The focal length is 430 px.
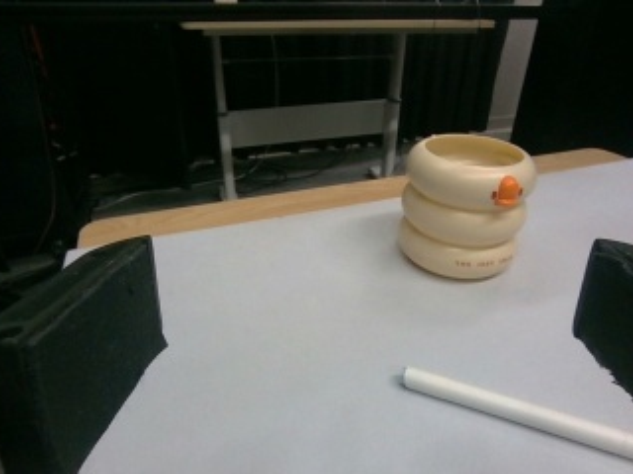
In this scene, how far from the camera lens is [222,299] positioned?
13.18 inches

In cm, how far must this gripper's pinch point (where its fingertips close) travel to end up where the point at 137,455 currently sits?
18.6

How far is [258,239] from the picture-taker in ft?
1.35

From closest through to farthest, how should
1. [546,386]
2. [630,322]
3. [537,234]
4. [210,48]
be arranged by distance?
[630,322], [546,386], [537,234], [210,48]

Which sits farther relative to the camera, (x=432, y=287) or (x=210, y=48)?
(x=210, y=48)

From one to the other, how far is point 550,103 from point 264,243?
130.2 centimetres

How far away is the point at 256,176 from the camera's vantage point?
2.13 meters

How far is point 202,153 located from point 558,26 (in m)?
1.45

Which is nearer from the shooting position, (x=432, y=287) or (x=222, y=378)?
(x=222, y=378)

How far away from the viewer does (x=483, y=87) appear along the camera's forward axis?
2533mm

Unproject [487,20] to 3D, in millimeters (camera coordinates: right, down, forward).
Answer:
(574, -727, 1420)

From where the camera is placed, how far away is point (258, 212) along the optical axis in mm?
500

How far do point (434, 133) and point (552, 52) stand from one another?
1.30 m

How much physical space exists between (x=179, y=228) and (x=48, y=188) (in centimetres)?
103.5

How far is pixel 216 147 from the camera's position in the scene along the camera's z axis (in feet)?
6.39

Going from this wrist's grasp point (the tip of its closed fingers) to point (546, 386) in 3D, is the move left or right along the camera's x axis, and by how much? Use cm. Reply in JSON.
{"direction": "right", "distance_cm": 13.1}

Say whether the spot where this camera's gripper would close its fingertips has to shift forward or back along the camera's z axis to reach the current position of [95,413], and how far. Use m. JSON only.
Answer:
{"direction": "back", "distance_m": 0.044}

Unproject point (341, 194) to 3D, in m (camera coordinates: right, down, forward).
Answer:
(0.032, -0.054, 0.548)

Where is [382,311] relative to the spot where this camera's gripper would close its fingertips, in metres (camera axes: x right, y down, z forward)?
(0.038, 0.048, 0.210)

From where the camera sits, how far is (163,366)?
27.6cm

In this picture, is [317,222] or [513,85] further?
[513,85]

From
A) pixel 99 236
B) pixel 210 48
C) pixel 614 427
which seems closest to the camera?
pixel 614 427

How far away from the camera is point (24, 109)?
116.3cm

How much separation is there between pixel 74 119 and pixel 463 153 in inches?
71.03

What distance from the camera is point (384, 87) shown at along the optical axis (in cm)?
200.5

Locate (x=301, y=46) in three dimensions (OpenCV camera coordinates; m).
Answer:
(-0.061, -0.796, 1.790)

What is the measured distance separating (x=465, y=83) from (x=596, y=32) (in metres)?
1.38
